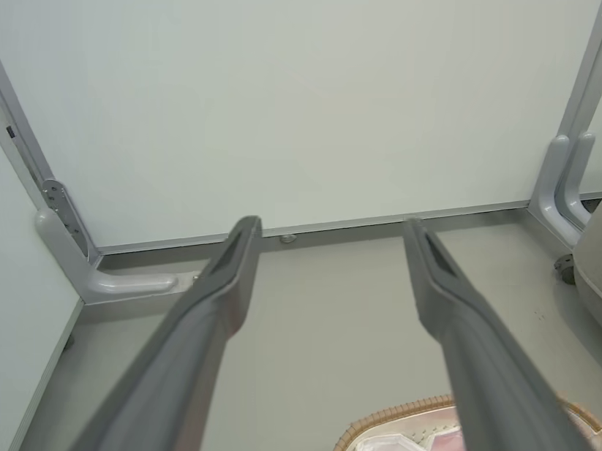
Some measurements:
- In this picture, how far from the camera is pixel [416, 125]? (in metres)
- 0.631 m
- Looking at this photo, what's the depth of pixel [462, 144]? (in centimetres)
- 66.4 cm
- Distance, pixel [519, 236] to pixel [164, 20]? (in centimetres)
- 81.5 cm
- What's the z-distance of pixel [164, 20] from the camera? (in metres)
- 0.492 m
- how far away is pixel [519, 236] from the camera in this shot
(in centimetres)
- 78.6 cm
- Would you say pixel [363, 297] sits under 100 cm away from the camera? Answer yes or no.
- yes
